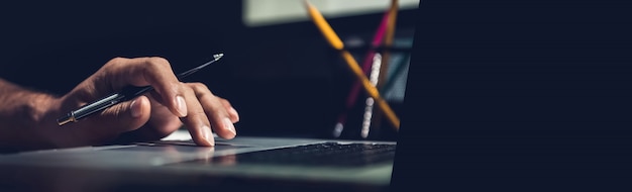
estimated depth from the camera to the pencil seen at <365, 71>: 1045 mm
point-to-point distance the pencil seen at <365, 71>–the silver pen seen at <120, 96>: 369 mm
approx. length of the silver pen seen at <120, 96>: 135 mm
